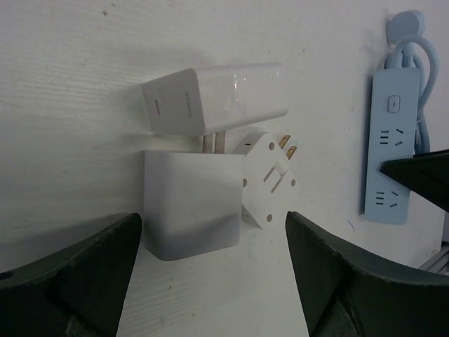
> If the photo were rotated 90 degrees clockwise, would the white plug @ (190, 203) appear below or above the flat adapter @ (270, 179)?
above
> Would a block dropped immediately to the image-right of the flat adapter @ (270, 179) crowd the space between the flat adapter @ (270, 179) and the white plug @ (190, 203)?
no
